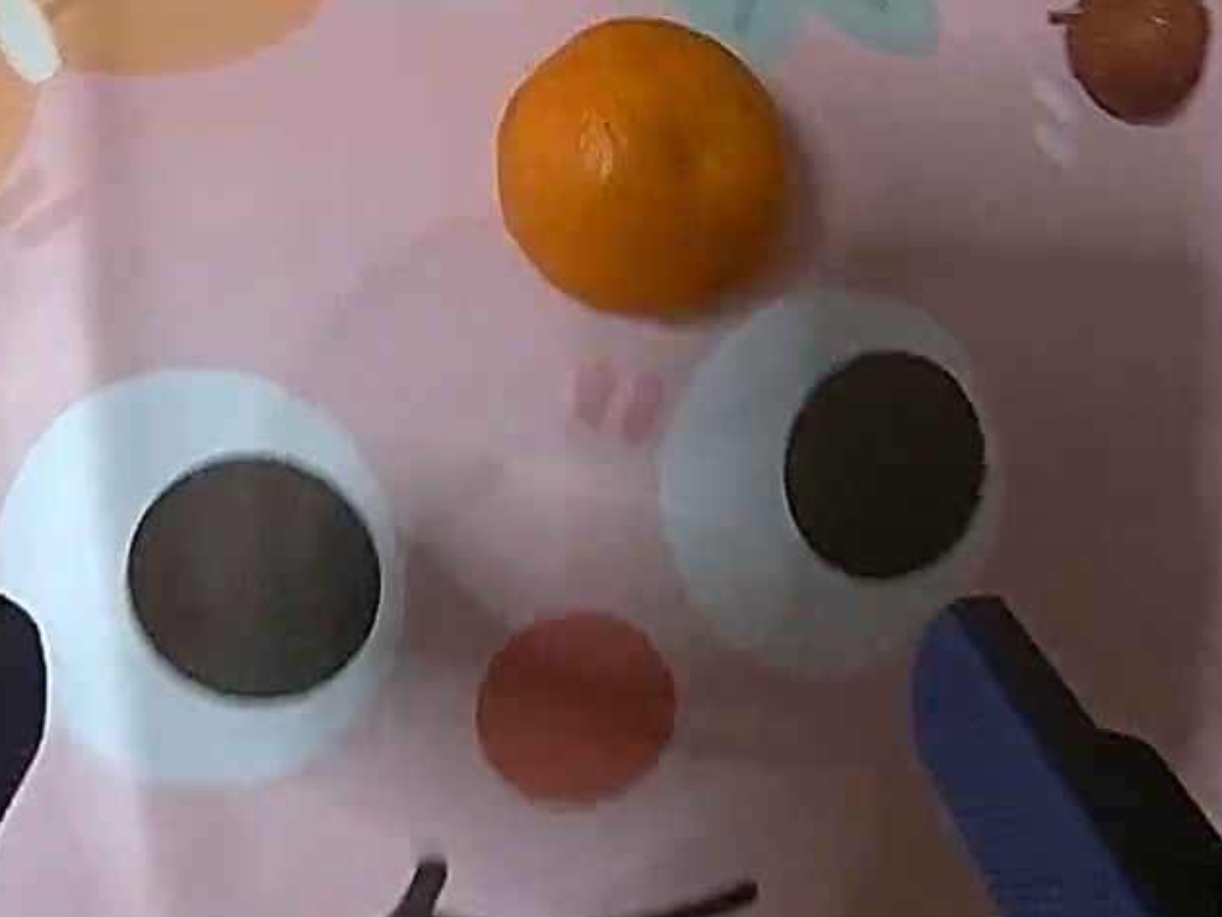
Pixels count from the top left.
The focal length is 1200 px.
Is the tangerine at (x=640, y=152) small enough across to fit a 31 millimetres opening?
No
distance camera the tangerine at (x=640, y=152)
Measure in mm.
From the viewpoint of this photo, the tangerine at (x=640, y=152) is 170 millimetres away.
